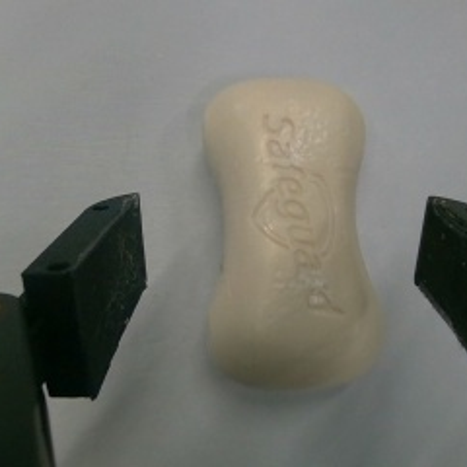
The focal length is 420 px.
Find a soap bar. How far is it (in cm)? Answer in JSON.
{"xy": [296, 320], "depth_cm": 11.2}
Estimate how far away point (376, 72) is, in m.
0.164
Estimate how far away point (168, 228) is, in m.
0.143
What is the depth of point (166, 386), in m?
0.133
